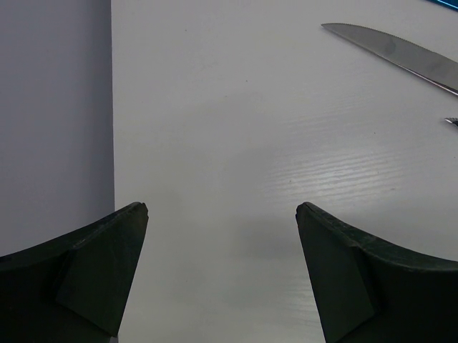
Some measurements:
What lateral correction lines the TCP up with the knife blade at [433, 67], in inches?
5.7 inches to the right, more or less.
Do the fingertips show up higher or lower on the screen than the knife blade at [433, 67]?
In the picture, the fingertips appear lower than the knife blade at [433, 67].
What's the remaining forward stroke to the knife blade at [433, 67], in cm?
I'd say 9.5 centimetres.
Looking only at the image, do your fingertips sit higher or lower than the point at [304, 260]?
In the image, the fingertips appear higher than the point at [304, 260].
